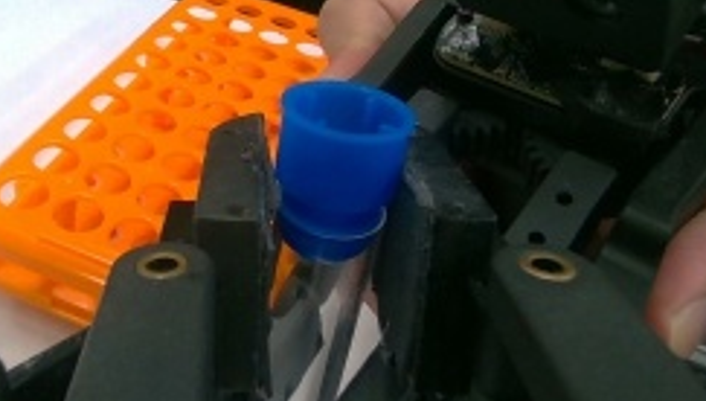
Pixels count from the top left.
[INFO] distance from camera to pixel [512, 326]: 69 mm.
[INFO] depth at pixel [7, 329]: 224 mm.
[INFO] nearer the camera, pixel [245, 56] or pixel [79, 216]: Pixel [79, 216].
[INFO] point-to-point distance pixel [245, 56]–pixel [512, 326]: 287 mm.
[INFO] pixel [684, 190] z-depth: 116 mm.
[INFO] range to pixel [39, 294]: 217 mm.
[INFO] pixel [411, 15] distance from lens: 143 mm.
